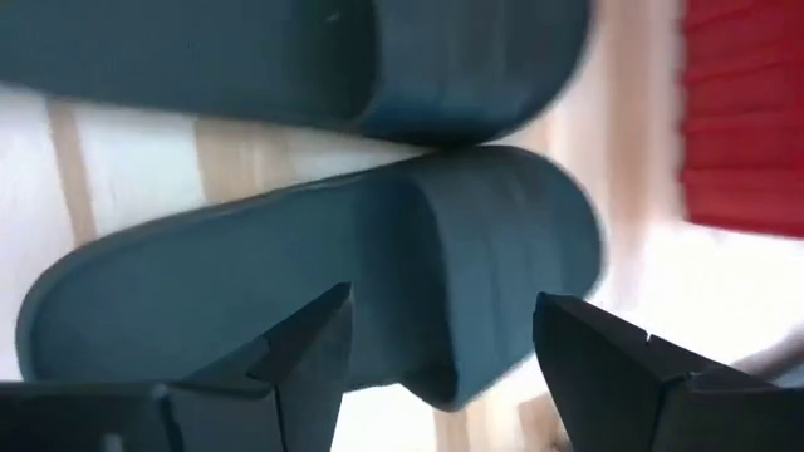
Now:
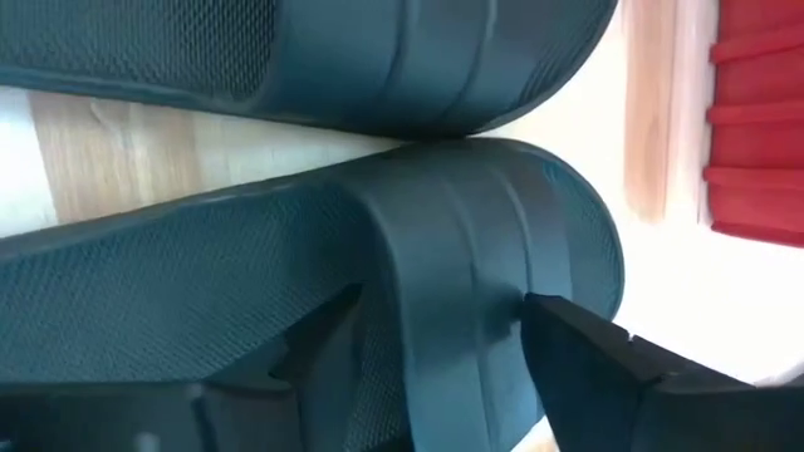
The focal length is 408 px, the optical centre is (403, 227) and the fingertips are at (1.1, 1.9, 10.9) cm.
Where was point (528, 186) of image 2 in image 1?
[529, 182]
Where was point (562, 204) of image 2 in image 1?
[554, 196]
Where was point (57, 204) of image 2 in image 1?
[206, 193]
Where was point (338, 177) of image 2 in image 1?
[400, 172]
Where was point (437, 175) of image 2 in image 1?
[463, 167]
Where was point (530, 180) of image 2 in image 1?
[530, 177]
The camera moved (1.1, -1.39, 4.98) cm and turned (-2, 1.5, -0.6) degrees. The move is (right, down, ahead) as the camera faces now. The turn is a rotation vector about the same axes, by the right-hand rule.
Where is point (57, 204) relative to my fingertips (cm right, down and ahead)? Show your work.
In image 1: (206, 193)
Lens distortion: small
Corrected for the turn = (206, 193) rotated by (2, -1.5, 0.6) degrees = (192, 176)
Parallax in x = 192 - 57 = 135 px
Pixels from centre = 192 - 403 = -211 px
Depth = (focal length * move right - pixels from centre * move ahead) / parallax = (408 * 1.1 - (-211) * 4.98) / 135 = (448.8 - (-1050.78)) / 135 = 1499.58 / 135 = 11.1 cm
Right of the camera = (x - centre x) * depth / focal length = (57 - 403) * 11.1 / 408 = -9.4 cm
Down from the camera = (y - centre y) * depth / focal length = (204 - 227) * 11.1 / 408 = -0.6 cm
Offset = (right, down, depth) - fingertips = (-9.4, -0.6, 11.1) - (1.1, 1.9, 10.9) = (-10.5, -2.5, 0.2) cm
Between the fingers? no
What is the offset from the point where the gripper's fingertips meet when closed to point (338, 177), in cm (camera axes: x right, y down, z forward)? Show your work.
In image 1: (400, 172)
Lens distortion: small
Corrected for the turn = (400, 172) rotated by (2, -1.5, 0.6) degrees = (390, 157)
Parallax in x = 390 - 338 = 52 px
Pixels from centre = 390 - 403 = -13 px
Depth = (focal length * move right - pixels from centre * move ahead) / parallax = (408 * 1.1 - (-13) * 4.98) / 52 = (448.8 - (-64.74)) / 52 = 513.54 / 52 = 9.9 cm
Right of the camera = (x - centre x) * depth / focal length = (338 - 403) * 9.9 / 408 = -1.6 cm
Down from the camera = (y - centre y) * depth / focal length = (177 - 227) * 9.9 / 408 = -1.2 cm
Offset = (right, down, depth) - fingertips = (-1.6, -1.2, 9.9) - (1.1, 1.9, 10.9) = (-2.7, -3.1, -1.0) cm
Between the fingers? no
